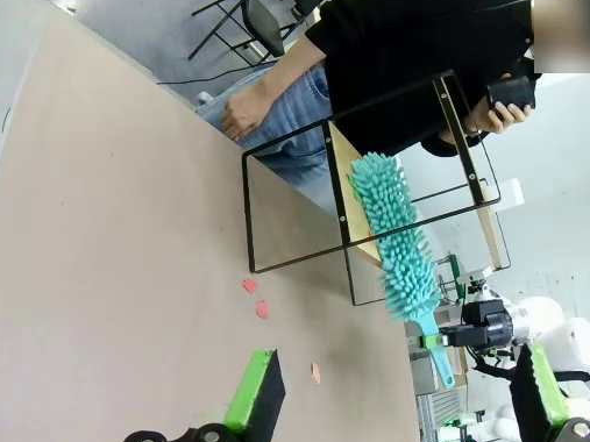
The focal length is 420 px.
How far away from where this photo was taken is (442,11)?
2.614 ft

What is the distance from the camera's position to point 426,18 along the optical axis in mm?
812

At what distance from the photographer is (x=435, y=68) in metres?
0.851

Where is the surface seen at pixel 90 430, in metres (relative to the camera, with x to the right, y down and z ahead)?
(-0.225, 0.229, 0.385)

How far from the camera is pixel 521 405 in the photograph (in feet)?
0.353

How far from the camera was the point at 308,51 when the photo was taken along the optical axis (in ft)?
2.870

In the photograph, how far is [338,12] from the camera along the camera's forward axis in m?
0.830

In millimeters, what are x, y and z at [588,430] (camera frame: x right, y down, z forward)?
(71, 49, 74)

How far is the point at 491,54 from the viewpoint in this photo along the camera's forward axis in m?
0.818

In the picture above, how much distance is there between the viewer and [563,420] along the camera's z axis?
8.3cm

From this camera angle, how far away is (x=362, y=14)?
2.676ft
